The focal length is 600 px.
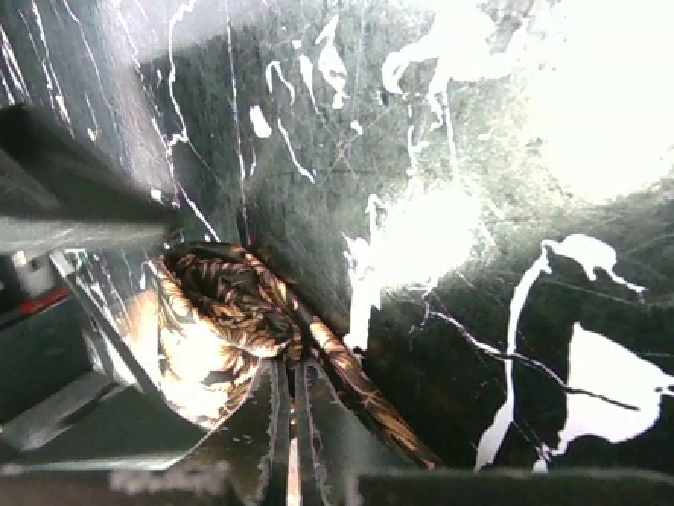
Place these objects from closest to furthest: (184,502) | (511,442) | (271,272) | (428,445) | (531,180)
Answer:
(184,502)
(531,180)
(511,442)
(428,445)
(271,272)

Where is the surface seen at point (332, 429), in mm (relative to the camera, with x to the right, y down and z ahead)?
(-1, 29, 96)

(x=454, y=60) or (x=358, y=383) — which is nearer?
(x=454, y=60)

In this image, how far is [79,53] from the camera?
7.77 inches

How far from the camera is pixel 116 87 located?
0.598 feet

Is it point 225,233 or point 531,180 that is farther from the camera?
point 225,233

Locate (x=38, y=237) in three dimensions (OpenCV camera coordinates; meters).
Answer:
(-0.082, -0.004, 0.160)

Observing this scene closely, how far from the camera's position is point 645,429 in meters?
0.077

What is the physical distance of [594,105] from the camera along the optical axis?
6.5cm

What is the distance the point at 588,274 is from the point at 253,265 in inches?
3.58

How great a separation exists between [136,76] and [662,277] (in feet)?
0.475

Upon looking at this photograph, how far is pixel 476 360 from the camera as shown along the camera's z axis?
99 mm

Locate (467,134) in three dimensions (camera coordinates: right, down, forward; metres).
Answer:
(0.017, -0.015, 0.080)

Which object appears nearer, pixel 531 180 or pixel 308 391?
pixel 531 180

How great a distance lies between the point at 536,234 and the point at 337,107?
40mm

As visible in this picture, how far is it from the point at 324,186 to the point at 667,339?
6.3cm

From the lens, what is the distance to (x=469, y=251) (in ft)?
0.292

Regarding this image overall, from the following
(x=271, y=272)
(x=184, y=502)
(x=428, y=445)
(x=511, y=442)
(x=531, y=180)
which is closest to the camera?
(x=184, y=502)

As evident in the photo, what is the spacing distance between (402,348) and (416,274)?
0.067 ft

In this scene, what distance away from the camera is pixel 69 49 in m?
0.205

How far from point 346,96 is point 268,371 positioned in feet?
0.207

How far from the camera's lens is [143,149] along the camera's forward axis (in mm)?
187

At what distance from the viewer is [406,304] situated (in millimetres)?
108
